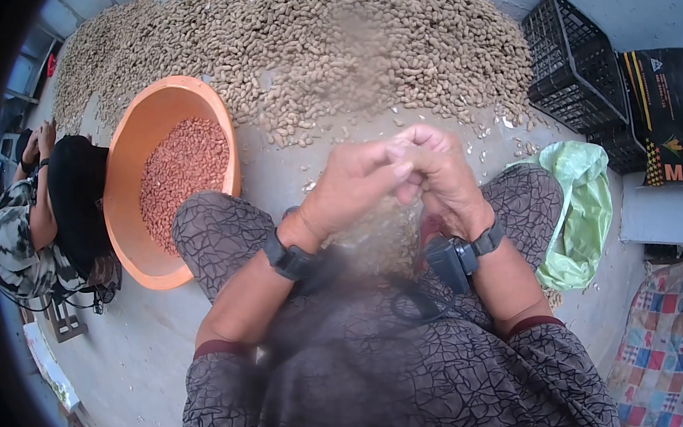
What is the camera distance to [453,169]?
0.213 meters

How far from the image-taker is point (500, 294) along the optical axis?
255mm

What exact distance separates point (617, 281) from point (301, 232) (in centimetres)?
131.8

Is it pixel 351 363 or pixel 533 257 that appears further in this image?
pixel 533 257

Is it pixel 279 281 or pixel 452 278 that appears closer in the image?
pixel 279 281

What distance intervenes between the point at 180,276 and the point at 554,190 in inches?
26.23

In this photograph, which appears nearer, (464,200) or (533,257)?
(464,200)

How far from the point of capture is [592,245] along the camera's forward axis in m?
0.437

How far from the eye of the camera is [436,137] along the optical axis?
236 millimetres

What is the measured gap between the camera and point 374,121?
647 mm

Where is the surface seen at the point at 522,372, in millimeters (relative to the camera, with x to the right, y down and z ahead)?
(174, 165, 167)

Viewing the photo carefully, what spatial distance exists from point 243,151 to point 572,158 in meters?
0.856

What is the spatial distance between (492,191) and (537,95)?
1.952 ft

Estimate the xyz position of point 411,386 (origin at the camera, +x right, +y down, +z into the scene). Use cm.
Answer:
(6.0, 16.6, 19.3)

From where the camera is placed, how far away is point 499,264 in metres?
0.252

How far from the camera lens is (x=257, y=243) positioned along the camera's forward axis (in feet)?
0.969

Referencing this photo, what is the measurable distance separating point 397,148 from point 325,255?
145 millimetres

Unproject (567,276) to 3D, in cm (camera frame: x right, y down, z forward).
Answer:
(55.5, 16.7, 42.8)

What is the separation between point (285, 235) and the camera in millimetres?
233

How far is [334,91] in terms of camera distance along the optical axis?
2.050 ft

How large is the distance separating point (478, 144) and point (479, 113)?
0.103 meters
